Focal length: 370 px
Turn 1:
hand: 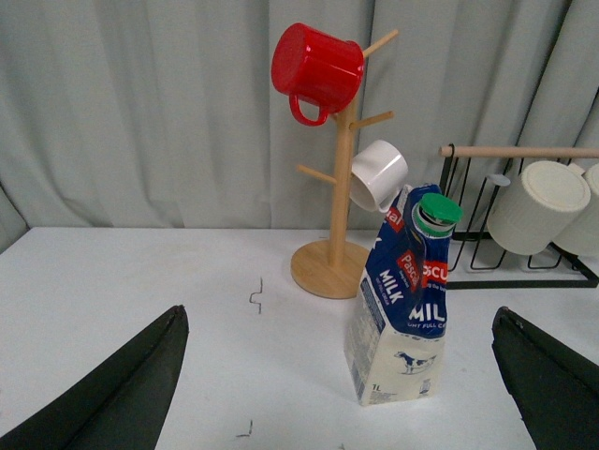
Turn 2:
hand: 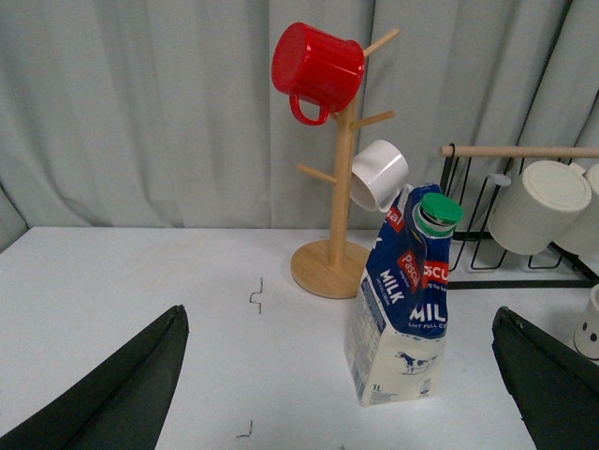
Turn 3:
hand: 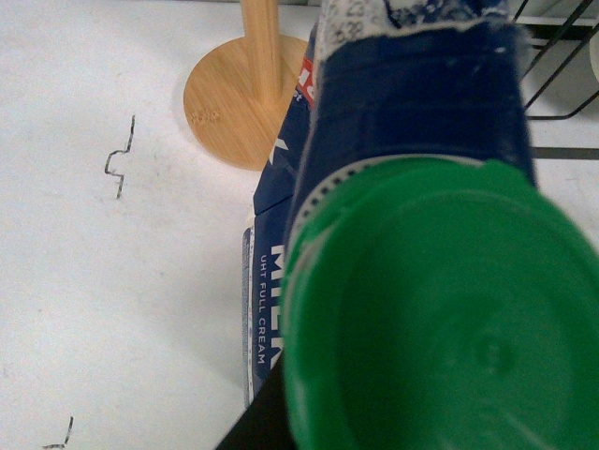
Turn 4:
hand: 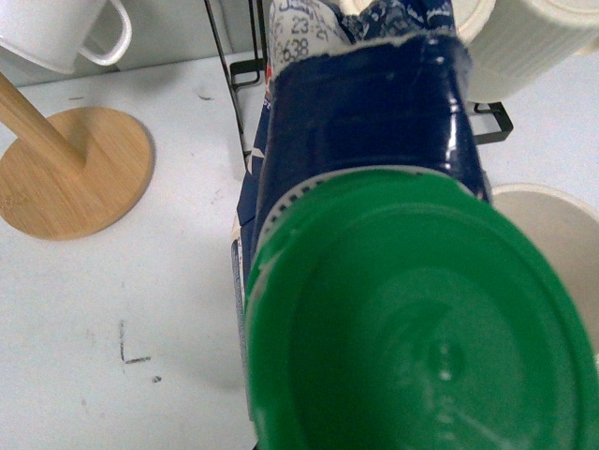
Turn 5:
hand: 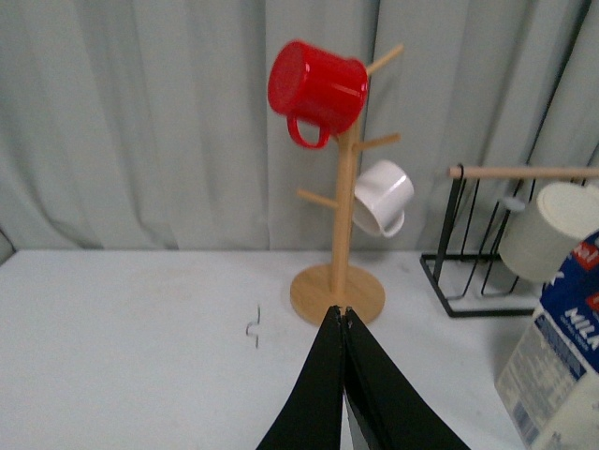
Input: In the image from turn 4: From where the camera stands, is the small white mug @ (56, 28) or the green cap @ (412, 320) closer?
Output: green cap
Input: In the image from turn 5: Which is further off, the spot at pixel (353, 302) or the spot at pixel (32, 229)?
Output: spot at pixel (32, 229)
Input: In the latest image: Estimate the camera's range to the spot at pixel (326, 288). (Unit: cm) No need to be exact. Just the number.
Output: 51
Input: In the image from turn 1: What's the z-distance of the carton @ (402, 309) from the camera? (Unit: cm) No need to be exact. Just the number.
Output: 30
